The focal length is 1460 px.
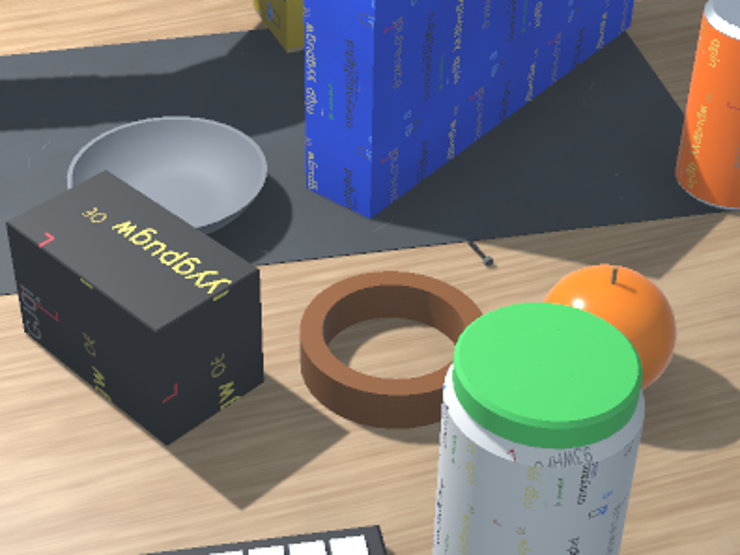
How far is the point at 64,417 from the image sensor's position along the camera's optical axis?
760mm

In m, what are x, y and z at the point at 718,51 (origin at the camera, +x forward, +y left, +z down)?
(0.850, -0.197, -0.129)

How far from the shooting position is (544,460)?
57.4 cm

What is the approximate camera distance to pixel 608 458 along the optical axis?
22.83 inches

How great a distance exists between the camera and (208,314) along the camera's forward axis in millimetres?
719

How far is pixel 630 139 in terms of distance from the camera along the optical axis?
96.9 centimetres

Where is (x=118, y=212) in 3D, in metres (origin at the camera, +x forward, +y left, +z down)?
(0.768, 0.133, -0.035)

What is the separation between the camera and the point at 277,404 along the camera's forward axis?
77.2cm

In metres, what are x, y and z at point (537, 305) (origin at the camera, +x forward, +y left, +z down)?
(0.618, -0.069, 0.012)

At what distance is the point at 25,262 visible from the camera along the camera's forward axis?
0.77 metres

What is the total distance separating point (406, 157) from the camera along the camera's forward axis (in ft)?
2.96

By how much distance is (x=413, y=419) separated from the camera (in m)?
0.76
